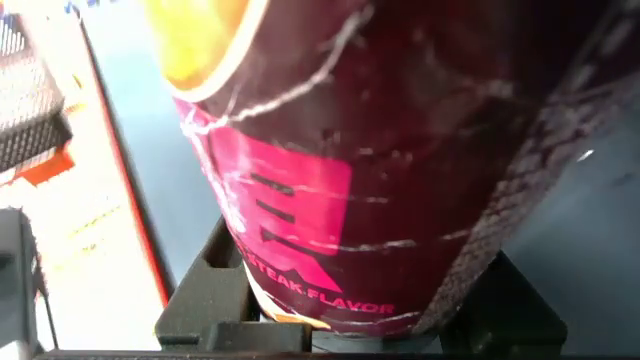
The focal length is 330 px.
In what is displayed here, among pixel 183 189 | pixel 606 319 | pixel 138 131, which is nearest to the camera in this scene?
pixel 606 319

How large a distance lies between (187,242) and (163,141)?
0.488 feet

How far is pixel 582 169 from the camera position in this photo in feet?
0.78

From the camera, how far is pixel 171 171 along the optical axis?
1.077ft

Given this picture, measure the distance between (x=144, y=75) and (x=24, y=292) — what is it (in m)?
0.30

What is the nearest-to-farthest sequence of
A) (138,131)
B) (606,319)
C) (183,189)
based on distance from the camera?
(606,319) → (183,189) → (138,131)

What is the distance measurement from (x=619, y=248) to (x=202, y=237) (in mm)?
302

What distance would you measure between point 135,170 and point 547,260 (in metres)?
0.37

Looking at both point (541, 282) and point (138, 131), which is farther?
point (138, 131)

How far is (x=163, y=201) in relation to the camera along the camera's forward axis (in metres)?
0.30

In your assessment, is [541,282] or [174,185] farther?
[174,185]

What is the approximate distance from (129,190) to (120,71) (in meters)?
0.27

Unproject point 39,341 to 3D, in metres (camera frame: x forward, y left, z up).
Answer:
(0.304, 0.259, -0.150)

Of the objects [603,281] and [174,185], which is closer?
[603,281]

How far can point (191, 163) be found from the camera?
1.087 ft

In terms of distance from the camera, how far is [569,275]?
0.21 meters

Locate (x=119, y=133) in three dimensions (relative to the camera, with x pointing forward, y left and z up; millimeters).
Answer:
(382, 233, 55)

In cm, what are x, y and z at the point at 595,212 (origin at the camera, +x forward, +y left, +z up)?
(23.6, -20.1, -2.3)

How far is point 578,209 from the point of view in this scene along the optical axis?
0.24 m

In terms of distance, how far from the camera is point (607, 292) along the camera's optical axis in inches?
8.01

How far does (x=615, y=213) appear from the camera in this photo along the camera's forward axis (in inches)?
9.00

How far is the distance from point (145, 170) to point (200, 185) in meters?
0.07

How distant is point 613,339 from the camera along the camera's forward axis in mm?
187
